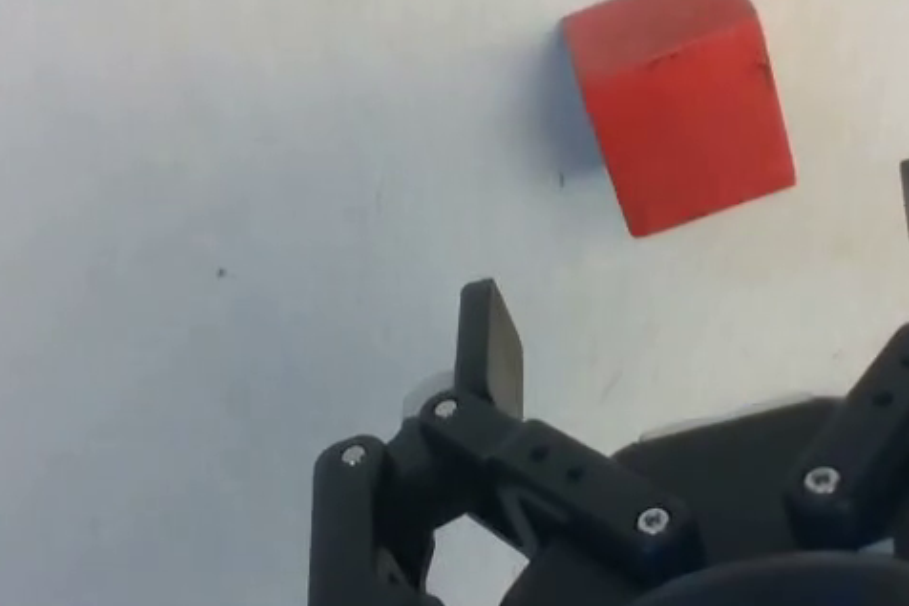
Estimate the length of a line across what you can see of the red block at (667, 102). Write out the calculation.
Actual size ~ 4.6 cm
Edges: (595, 128), (770, 67)
Size in pixels = sqrt((770 - 595)**2 + (128 - 67)**2) = 185 px
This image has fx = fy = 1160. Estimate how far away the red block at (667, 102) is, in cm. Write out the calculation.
Depth = focal length * actual size / size in pixels = 1160 * 4.6 / 185 = 28.8 cm
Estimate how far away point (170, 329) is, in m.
0.388
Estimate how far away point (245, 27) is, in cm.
33.2
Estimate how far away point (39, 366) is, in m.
0.392
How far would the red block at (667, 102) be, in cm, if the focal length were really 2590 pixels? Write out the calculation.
Depth = focal length * actual size / size in pixels = 2590 * 4.6 / 185 = 64.4 cm
